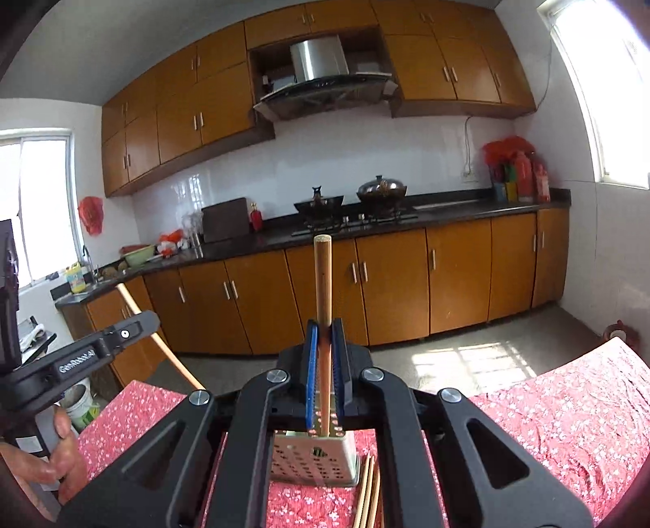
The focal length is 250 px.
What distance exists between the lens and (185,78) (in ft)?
4.145

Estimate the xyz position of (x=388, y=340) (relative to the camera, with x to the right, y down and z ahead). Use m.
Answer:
(0.396, 0.471, 1.455)

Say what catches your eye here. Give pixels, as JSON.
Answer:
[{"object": "white bucket", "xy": [81, 406]}]

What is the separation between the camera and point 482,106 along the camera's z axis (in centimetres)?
122.4

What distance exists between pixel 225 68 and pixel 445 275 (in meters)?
1.963

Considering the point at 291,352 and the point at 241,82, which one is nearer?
the point at 291,352

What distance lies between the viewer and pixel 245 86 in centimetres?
127.6

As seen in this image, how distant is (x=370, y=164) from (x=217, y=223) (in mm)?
1263

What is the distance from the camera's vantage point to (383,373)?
3.05 inches

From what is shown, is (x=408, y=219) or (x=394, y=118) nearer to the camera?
(x=408, y=219)

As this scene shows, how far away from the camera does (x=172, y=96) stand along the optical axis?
1308 millimetres

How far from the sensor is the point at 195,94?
1.302 metres

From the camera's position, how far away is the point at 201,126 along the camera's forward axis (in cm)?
137.3

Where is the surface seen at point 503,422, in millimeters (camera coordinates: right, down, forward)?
(276, 243, 251)

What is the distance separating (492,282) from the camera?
4.177ft

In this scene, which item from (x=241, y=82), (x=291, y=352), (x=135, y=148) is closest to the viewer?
(x=291, y=352)

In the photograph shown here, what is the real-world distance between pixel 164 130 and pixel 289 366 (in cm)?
203.6

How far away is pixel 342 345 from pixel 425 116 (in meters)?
1.999
